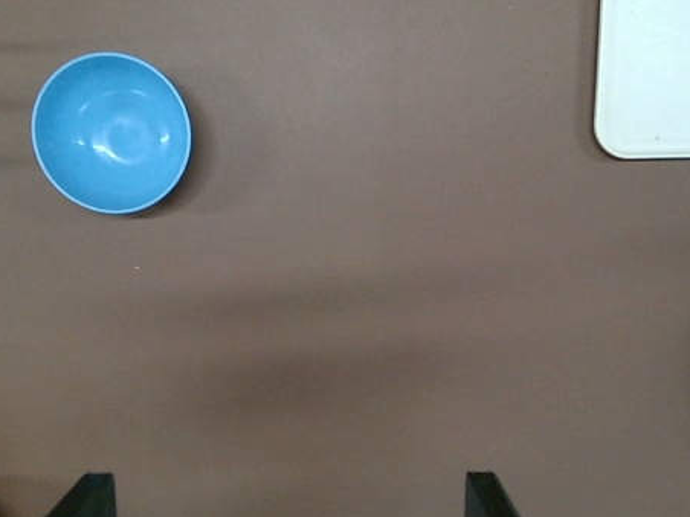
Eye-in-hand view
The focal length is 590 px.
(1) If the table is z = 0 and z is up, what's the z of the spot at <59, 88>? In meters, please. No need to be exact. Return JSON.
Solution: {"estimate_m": 0.04}
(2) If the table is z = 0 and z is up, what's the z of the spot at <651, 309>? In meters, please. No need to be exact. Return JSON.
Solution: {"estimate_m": 0.00}
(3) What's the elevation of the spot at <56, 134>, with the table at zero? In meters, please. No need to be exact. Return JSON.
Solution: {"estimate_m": 0.03}
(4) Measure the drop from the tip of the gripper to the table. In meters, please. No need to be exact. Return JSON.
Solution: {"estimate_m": 0.42}
